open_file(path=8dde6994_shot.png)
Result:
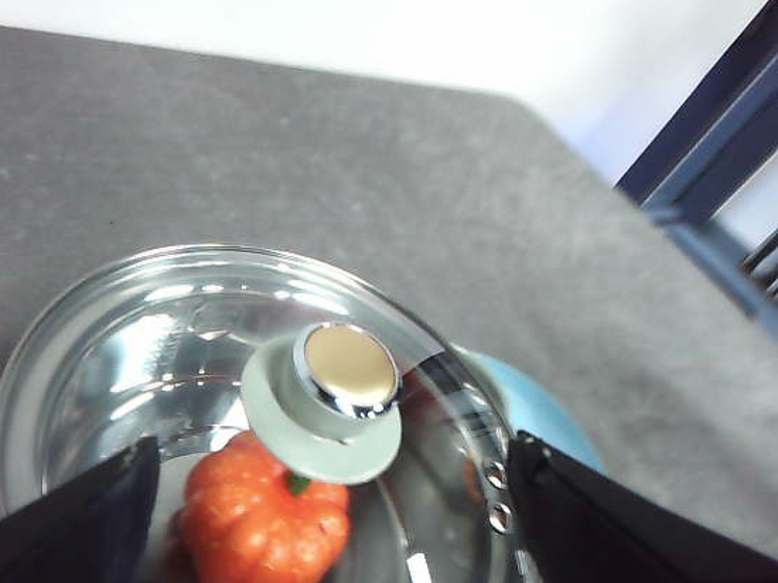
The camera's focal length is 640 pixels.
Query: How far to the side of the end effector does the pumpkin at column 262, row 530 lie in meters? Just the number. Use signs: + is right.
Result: -0.033
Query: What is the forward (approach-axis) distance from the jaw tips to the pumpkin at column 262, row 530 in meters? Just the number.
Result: 0.120
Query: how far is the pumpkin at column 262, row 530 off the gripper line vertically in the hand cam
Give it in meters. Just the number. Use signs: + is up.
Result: -0.113
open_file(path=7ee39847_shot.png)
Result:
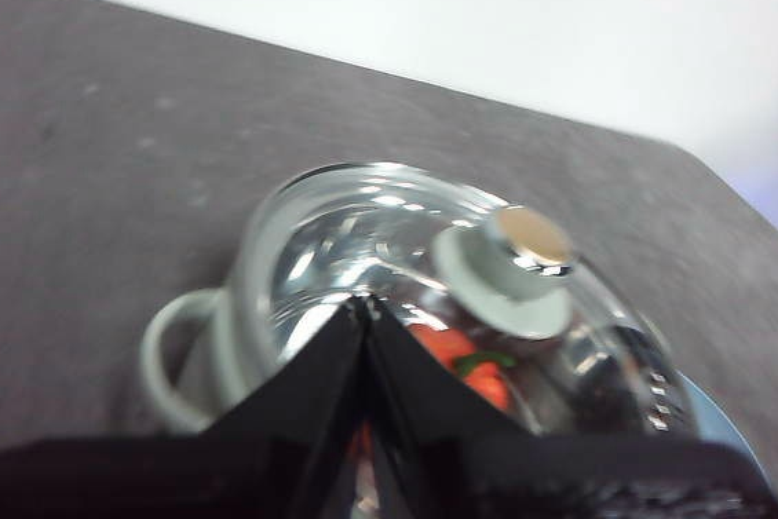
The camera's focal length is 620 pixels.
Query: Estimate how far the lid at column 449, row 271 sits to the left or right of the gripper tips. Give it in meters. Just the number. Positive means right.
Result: +0.039
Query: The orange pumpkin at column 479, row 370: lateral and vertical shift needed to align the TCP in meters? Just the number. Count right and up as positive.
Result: +0.060, -0.129
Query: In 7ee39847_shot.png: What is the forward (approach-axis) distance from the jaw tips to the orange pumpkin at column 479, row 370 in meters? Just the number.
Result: 0.154
